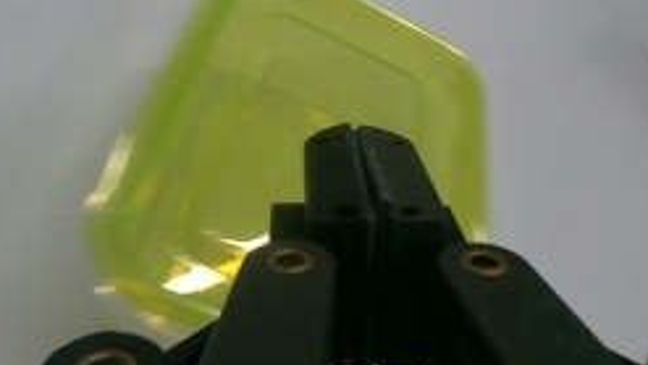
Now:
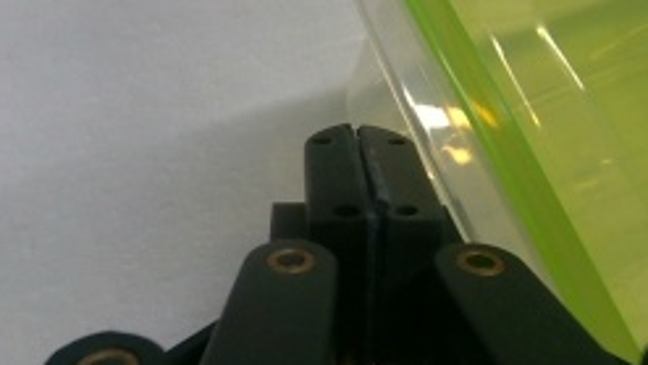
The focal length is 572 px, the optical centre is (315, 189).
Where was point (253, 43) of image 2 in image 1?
out of view
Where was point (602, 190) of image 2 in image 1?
[258, 147]
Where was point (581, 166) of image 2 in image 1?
[243, 134]
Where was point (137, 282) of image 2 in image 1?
out of view
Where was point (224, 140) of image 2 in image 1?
out of view
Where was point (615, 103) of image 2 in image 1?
[269, 99]
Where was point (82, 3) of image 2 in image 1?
out of view
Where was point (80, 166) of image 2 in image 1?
out of view
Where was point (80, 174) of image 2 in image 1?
out of view
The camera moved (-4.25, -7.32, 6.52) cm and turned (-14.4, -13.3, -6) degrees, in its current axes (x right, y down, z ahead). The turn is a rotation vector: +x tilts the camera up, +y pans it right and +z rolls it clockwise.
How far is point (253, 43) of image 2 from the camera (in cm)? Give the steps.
Same point in image 1: out of view, so can't triangulate
Depth by eye ≈ 13.7 cm
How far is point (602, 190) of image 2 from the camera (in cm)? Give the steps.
Same point in image 1: (258, 147)
Lens distortion: small
Corrected for the turn = (258, 147) rotated by (14.4, 13.3, 6) degrees = (405, -3)
Shift in x = 405 - 602 = -197 px
Pixels from centre = 405 - 315 = 90 px
Depth = (focal length * move right - pixels from centre * move ahead) / shift = (572 * (-4.25) - 90 * 6.52) / (-197) = (-2431 - 586.8) / (-197) = -3017.8 / (-197) = 15.3 cm
